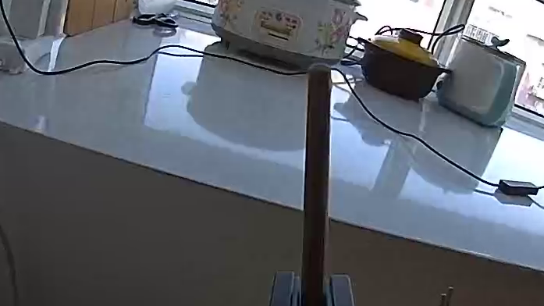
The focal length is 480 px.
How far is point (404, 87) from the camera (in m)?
0.908
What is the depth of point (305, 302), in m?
0.113
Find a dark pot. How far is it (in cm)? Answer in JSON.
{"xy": [403, 76], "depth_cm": 89.8}
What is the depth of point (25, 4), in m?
0.466
